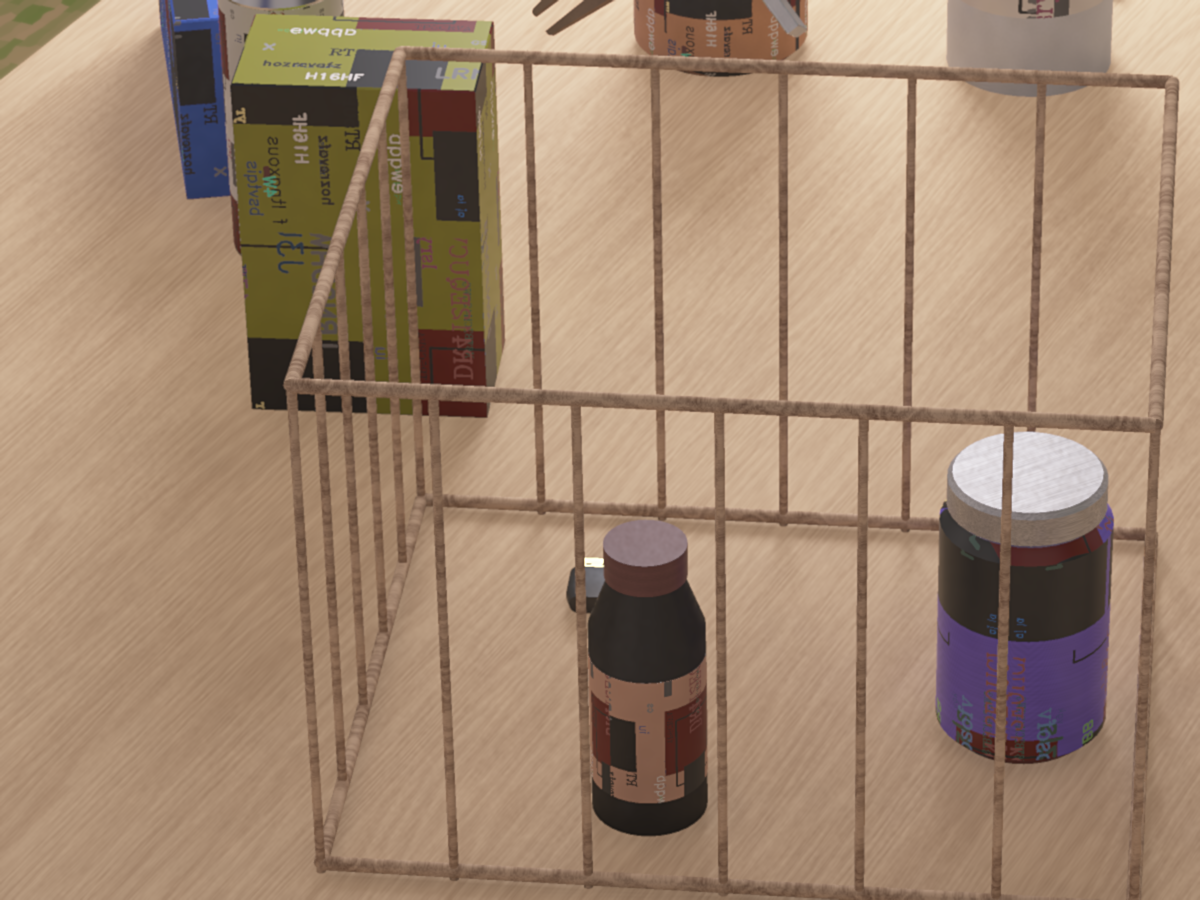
Query: Let me know the depth of the jar @ <1040, 598>. Measure in centimetres. Round it. Tell me briefly.
Result: Roughly 180 centimeters.
Query: what depth is pixel <666, 745> at
Measure in centimetres. Round it. Tell me briefly.
Result: 179 centimeters from the camera.
Query: How far back from the lens is the box @ <304, 181> (centimetres)? Round it. Answer in a sentence.
Result: The box @ <304, 181> sits about 200 centimeters away.
Query: Pixel <330, 376> and the bottle @ <647, 685>: which is further from the camera? Answer in a sentence.
Result: Pixel <330, 376>, it's more distant.
Query: Need depth of pixel <603, 4> from the camera. Measure in centimetres. Round it. Tell me briefly.
Result: Somewhere near 204 centimeters.
Query: what depth is pixel <169, 80> at
Measure in centimetres. Round it. Tell me briefly.
Result: 230 centimeters, roughly.
Query: I wonder if pixel <697, 746> is further away from the camera than pixel <37, 330>. Answer yes or no.
Result: no
Query: I want to know how far pixel <1106, 199> is from the camera. Measure in centimetres. Round it. Tell me briefly.
Result: 220 centimeters, roughly.
